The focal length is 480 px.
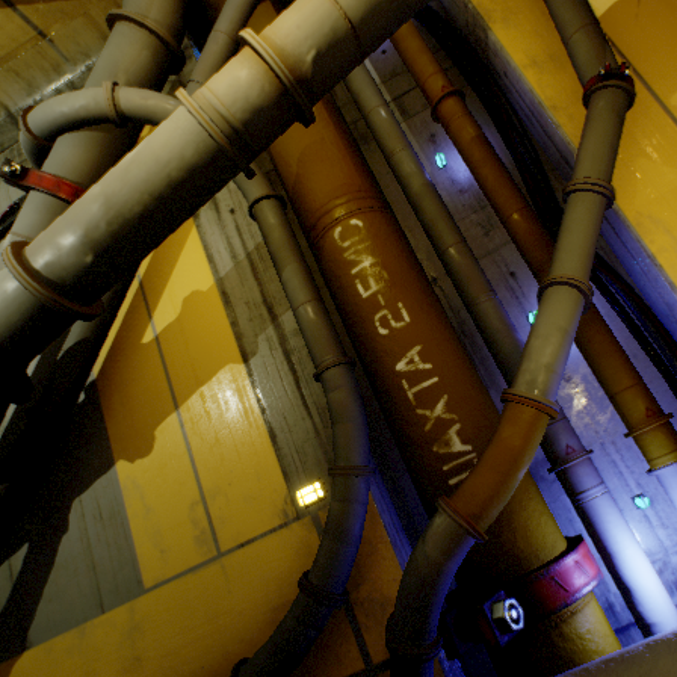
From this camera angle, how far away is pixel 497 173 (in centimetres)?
367

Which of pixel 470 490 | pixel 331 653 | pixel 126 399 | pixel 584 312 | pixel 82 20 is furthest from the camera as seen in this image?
pixel 82 20

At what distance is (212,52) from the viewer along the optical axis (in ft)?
14.5

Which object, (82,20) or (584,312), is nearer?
(584,312)

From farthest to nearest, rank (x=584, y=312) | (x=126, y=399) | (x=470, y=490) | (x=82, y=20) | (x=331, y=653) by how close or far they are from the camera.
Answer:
(x=82, y=20) → (x=126, y=399) → (x=331, y=653) → (x=584, y=312) → (x=470, y=490)

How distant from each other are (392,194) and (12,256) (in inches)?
113

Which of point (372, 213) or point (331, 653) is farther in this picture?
point (372, 213)

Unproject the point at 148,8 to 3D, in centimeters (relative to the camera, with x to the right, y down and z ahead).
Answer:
(-154, -274, 433)

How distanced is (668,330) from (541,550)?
1885 mm

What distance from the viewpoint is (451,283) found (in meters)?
3.99

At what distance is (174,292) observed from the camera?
436cm

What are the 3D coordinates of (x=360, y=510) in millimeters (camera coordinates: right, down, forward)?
(153, 1108, 3072)

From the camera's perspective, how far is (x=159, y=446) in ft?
13.1

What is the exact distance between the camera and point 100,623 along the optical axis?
147 inches

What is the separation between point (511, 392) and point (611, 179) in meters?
1.61

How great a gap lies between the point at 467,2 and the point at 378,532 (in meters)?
4.37

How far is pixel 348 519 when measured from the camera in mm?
3034

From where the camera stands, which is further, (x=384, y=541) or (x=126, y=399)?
(x=126, y=399)

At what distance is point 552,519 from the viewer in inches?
114

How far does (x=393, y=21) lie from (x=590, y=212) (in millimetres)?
1736

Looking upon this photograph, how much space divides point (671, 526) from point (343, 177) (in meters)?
3.42

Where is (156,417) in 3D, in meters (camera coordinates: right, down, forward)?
(-1.45, 0.65, 4.07)

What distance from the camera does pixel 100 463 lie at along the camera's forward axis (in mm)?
4136
